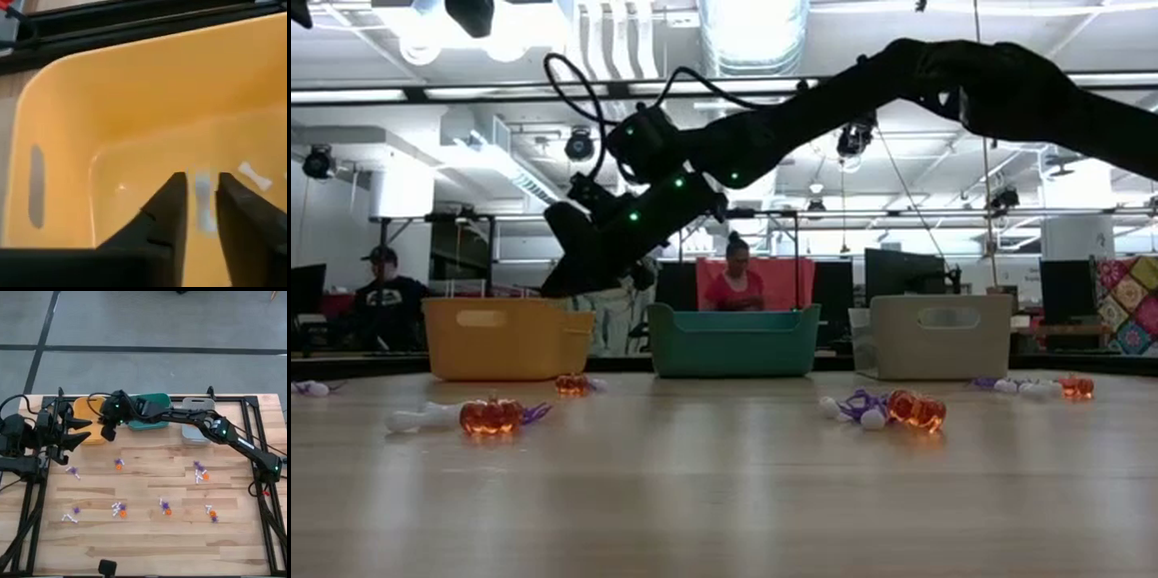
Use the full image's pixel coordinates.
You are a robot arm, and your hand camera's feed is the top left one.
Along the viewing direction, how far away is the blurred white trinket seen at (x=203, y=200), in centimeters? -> Roughly 19.3 centimeters.
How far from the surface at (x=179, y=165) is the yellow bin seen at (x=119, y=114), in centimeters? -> Roughly 5.7 centimeters.
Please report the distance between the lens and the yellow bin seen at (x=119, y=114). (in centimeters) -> Roughly 21.6 centimeters.
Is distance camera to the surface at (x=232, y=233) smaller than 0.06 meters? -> No.
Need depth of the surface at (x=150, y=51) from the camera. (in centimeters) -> Roughly 18.4 centimeters.
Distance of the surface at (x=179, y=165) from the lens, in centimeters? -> Roughly 21.2 centimeters.
